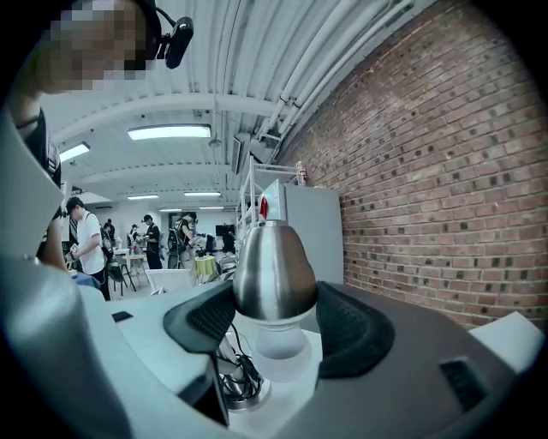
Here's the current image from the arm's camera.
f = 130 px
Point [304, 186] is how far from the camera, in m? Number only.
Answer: 0.88
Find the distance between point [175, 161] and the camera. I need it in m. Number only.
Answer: 2.57
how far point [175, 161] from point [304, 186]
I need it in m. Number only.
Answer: 3.36
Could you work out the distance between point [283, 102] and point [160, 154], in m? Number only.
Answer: 2.89
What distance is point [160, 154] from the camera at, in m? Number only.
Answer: 2.17
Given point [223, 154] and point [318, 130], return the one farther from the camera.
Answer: point [223, 154]
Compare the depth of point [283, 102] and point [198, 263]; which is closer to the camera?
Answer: point [283, 102]
